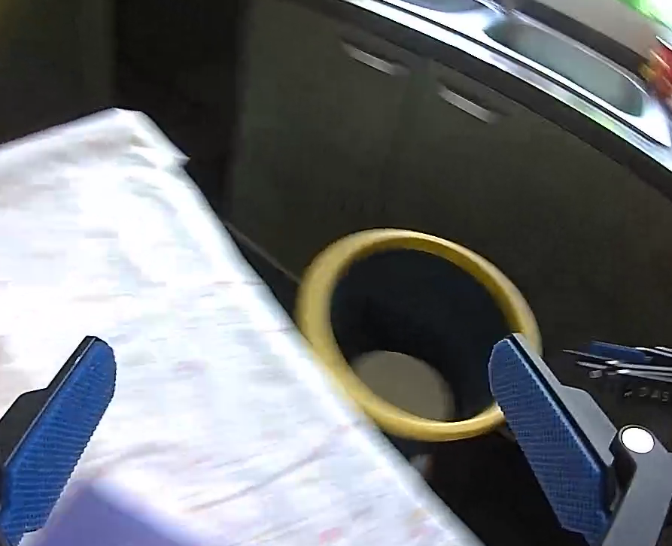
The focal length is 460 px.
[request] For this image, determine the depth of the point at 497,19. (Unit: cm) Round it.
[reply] 83 cm.
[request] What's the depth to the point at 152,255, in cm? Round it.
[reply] 35 cm.
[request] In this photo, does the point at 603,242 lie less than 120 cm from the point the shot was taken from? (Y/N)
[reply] Y.
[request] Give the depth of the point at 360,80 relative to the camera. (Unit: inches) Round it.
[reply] 30 in.
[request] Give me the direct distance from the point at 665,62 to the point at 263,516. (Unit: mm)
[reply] 1086 mm.
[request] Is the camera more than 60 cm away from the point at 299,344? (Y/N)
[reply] N.
